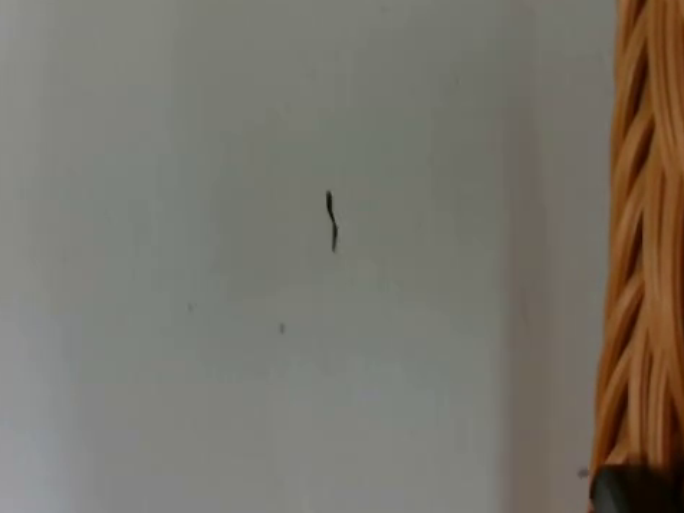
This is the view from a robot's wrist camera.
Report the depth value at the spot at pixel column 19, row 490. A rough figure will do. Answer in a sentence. The distance from the camera to the spot at pixel column 19, row 490 is 19 centimeters.
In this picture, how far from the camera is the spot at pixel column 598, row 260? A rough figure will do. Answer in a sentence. Relative to the camera, the spot at pixel column 598, row 260 sits at a depth of 23 centimeters.
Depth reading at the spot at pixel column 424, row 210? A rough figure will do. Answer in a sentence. The spot at pixel column 424, row 210 appears at a camera distance of 21 centimeters.
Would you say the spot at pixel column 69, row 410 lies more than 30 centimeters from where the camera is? Nope.
